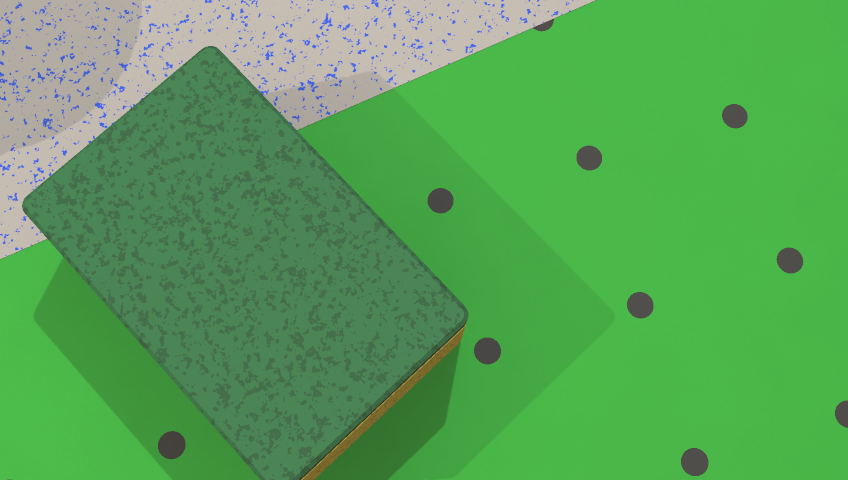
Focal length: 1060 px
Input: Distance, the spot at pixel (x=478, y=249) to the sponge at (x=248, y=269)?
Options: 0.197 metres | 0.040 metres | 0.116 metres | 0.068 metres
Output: 0.068 metres
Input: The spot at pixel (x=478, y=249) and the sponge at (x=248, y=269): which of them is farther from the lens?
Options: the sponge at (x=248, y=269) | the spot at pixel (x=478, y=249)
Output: the spot at pixel (x=478, y=249)
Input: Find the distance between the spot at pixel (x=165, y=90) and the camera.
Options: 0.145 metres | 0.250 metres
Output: 0.250 metres
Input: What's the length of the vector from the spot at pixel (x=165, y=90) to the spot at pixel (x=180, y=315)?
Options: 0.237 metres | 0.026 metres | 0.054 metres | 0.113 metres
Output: 0.054 metres
